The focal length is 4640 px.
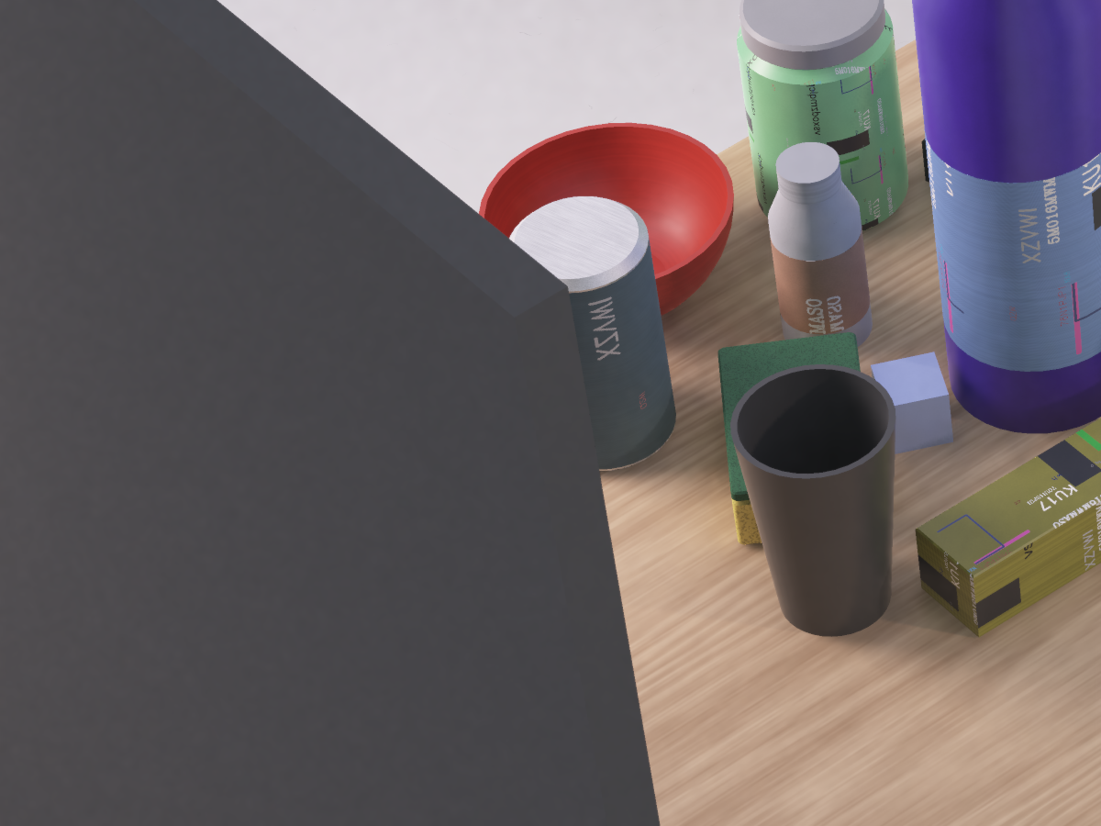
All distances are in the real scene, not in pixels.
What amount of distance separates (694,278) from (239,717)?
0.475m

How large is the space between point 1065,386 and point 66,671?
1.597 ft

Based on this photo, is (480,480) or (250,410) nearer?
(480,480)

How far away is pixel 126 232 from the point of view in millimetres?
1659

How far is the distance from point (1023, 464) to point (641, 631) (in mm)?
190

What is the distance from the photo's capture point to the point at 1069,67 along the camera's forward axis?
2.037 metres

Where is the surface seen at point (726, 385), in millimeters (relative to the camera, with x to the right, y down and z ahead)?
(83, -13, 2181)

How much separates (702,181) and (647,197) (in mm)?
36

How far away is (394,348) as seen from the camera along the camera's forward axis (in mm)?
1489

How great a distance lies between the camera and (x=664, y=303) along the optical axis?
223.4cm

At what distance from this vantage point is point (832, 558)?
81.07 inches

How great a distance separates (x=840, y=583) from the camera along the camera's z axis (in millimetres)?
2073

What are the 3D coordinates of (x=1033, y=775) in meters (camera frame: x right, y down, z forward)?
(0.211, 0.158, 2.024)

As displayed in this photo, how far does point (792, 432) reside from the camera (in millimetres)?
2088

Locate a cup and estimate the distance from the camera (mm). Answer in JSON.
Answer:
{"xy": [822, 492], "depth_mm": 2025}

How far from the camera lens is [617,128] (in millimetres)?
2303

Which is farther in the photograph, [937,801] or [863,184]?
[863,184]

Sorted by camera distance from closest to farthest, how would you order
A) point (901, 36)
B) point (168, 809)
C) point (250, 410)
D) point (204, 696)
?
point (250, 410), point (204, 696), point (168, 809), point (901, 36)

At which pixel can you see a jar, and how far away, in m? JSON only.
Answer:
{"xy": [825, 94], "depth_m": 2.231}
